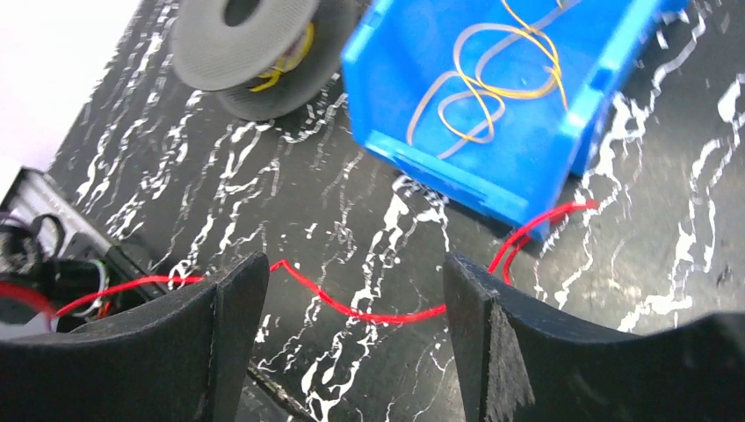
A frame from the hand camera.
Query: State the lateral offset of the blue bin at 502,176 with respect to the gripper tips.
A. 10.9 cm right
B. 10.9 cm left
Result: A.
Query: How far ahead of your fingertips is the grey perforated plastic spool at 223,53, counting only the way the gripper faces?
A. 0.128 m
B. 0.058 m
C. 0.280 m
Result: C.
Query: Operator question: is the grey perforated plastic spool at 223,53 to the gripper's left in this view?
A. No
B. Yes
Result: B.
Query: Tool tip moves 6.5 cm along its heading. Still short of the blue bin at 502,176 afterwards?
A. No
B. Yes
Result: B.
